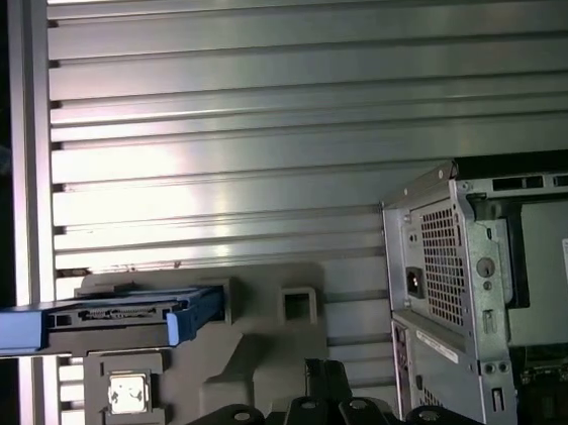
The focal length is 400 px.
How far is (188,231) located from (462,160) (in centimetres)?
25.1

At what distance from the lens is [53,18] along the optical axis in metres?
0.393

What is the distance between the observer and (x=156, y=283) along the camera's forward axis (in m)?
0.363

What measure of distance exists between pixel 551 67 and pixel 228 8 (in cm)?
31.8

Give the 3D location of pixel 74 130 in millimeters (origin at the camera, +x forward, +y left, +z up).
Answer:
(383, 197, 77)

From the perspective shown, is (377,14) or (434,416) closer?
(434,416)

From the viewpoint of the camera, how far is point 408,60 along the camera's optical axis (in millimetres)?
383

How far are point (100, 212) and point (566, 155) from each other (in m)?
0.363

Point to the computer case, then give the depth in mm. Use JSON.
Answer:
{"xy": [462, 281], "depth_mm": 203}

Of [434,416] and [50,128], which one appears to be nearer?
[434,416]

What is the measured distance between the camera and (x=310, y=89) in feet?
1.254

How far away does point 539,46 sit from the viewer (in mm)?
382

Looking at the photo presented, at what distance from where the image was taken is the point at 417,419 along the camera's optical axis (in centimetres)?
10.3

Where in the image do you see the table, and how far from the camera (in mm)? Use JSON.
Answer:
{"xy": [279, 99], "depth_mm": 382}

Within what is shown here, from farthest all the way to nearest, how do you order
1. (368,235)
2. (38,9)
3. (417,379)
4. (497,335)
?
(38,9), (368,235), (417,379), (497,335)

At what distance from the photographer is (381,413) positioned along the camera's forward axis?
107 mm

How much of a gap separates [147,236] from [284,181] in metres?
0.137

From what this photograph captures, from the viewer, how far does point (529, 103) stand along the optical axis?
37.7 centimetres

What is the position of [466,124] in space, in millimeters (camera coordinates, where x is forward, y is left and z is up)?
(376, -174, 84)
